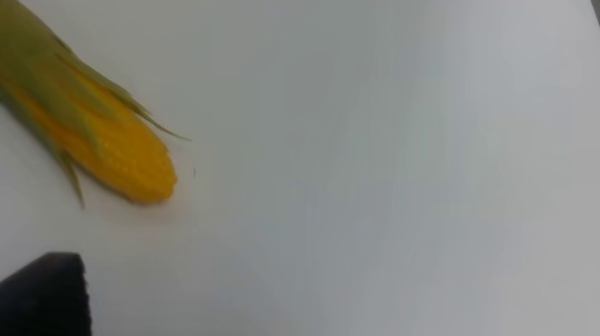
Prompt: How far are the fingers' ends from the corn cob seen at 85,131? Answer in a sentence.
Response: Distance from the claw tips to the corn cob seen at 85,131 is estimated at 30.6 cm.

